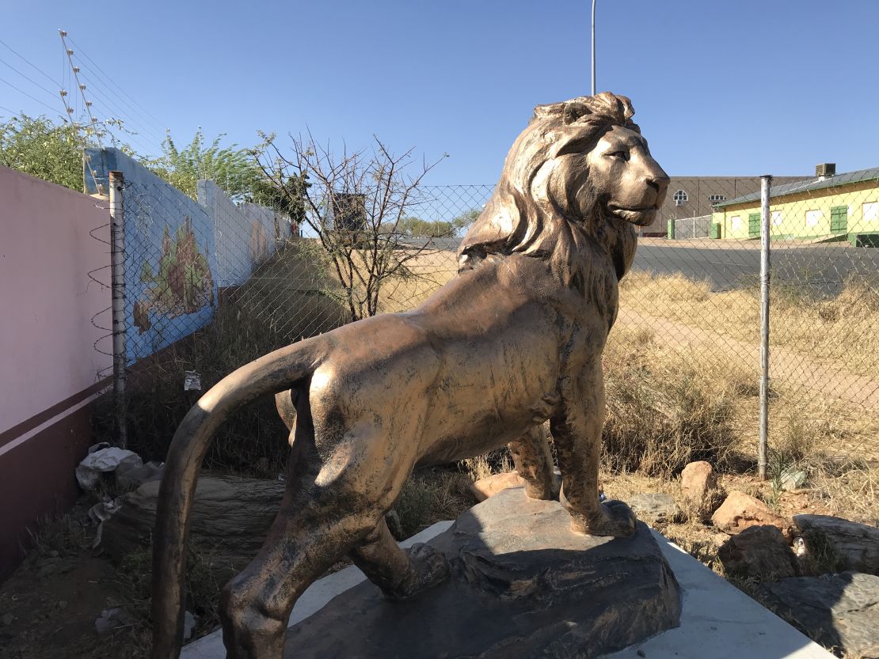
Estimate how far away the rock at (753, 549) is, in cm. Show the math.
Opposite edges: (717, 555), (795, 555)
True size ≈ 36.9 cm
Size in the image = 795 - 717 = 78 px
Focal length ≈ 640 px
Distance = focal length * true size / size in the image = 640 * 36.9 / 78 = 302.8 cm
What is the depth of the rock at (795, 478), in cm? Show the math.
Opposite edges: (779, 480), (807, 480)
True size ≈ 18.0 cm
Size in the image = 807 - 779 = 28 px
Distance = focal length * true size / size in the image = 640 * 18.0 / 28 = 411.4 cm
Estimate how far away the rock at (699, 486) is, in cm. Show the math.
Opposite edges: (699, 460), (699, 505)
True size ≈ 28.6 cm
Size in the image = 505 - 460 = 45 px
Distance = focal length * true size / size in the image = 640 * 28.6 / 45 = 406.8 cm
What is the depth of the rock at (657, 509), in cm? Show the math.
Opposite edges: (631, 509), (680, 509)
True size ≈ 29.0 cm
Size in the image = 680 - 631 = 49 px
Distance = focal length * true size / size in the image = 640 * 29.0 / 49 = 378.8 cm
